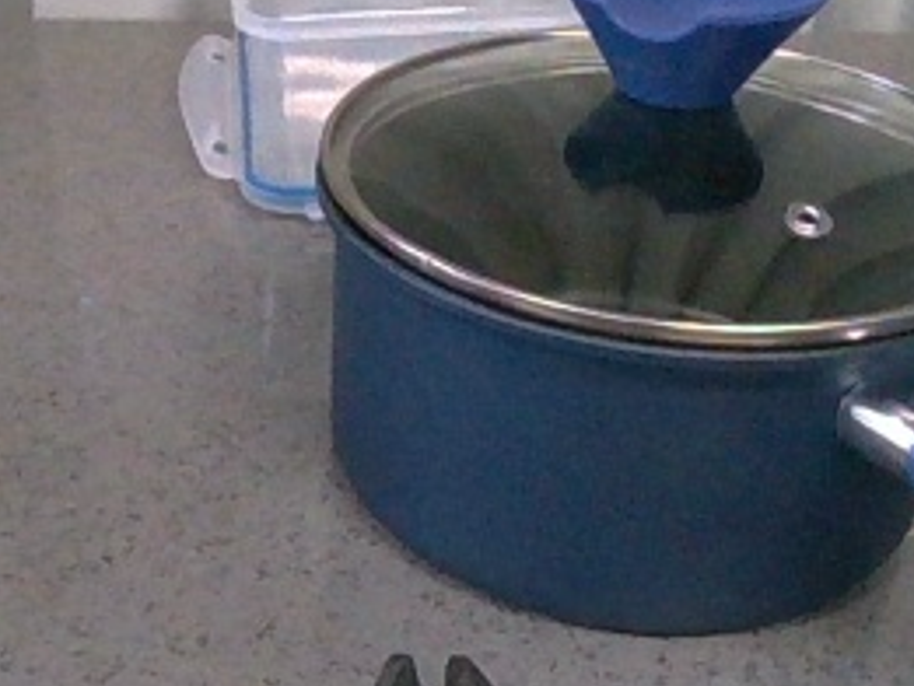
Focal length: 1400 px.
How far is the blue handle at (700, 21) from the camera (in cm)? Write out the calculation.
Physical span: about 4.7 cm
Endpoints: (586, 21), (803, 21)
Apparent span = 803 - 586 = 217 px
Distance = focal length * physical span / apparent span = 1400 * 4.7 / 217 = 30.3 cm
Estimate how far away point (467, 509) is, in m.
0.33
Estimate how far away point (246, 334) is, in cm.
44.3
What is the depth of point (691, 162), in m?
0.33
